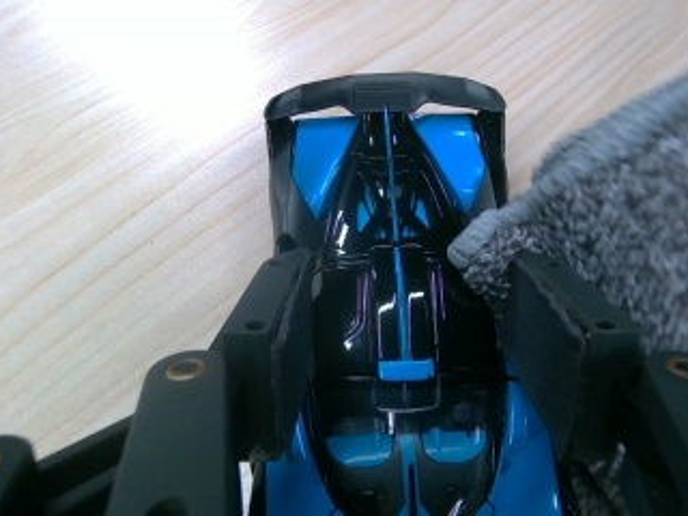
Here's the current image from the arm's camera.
**Depth reading at the grey terry cloth seen at (652,216)? Use centimeters. A rough figure will do. Number only.**
9

**Is the surface at (119,160) more than 28cm from where the picture was taken?**
No.

**How far back from the lens is the surface at (95,330)? Use centimeters. A rough figure will do. Number only.**
14

